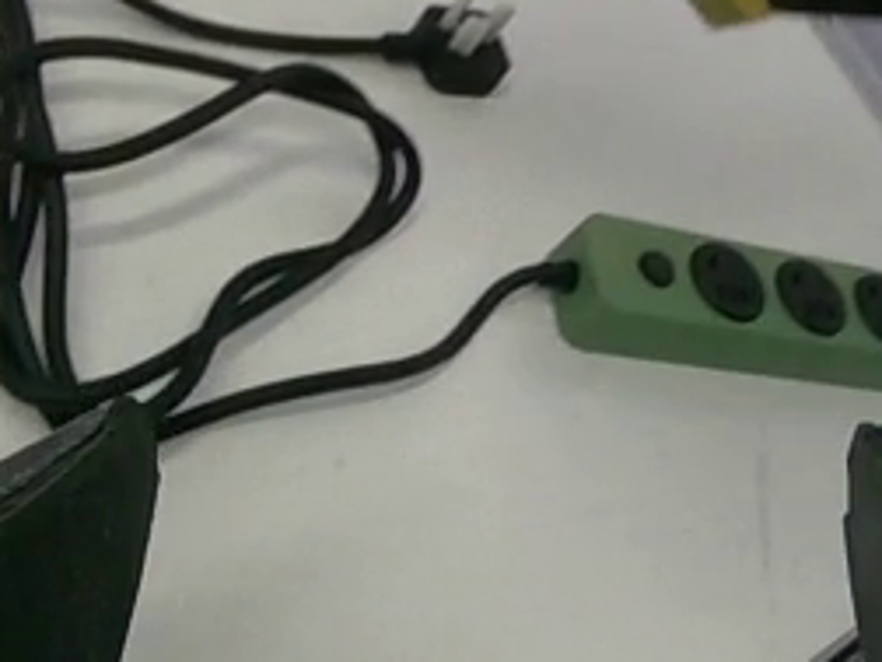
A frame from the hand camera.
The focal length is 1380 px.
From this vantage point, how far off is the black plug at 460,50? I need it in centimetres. Around 55.5 cm.
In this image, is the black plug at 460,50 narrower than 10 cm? yes
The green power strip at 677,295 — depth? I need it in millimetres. Roughly 531 mm from the viewpoint.
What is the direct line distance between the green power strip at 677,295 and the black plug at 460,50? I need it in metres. About 0.133 m.
